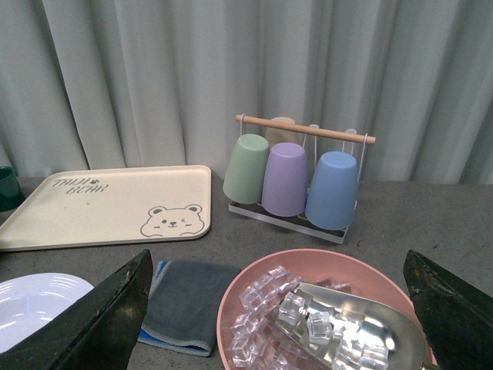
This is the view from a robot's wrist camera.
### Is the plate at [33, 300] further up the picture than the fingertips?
No.

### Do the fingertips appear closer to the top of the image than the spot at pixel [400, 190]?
No.

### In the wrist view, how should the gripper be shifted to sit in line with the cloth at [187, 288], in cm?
You point straight at the cloth after moving 9.2 centimetres to the left and 26.9 centimetres down.

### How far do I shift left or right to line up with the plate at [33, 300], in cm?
The lateral offset of the plate at [33, 300] from the gripper fingertips is 29.7 centimetres to the left.

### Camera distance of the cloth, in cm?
Seen from the camera, the cloth lies at a depth of 43.2 centimetres.

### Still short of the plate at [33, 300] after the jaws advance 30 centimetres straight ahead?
no

